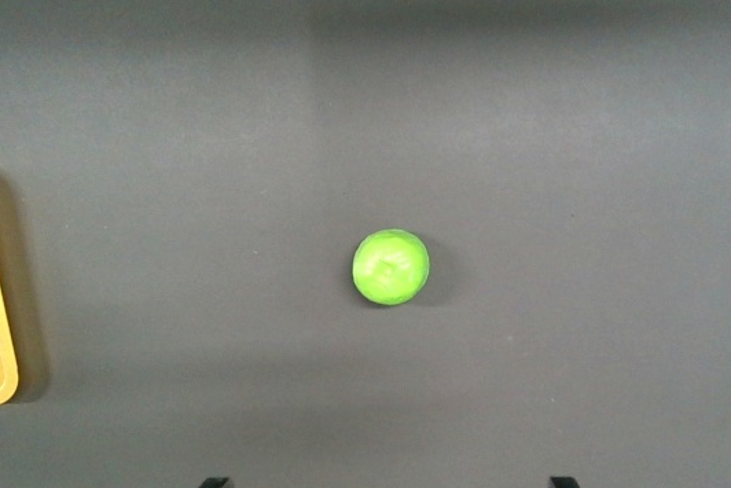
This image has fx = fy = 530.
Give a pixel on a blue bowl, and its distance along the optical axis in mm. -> I'd need a view that shows the blue bowl, and this one doesn't.
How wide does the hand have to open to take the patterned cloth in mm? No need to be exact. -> I'd need a view that shows the patterned cloth, and this one doesn't.
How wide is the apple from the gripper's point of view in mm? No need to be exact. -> 77 mm
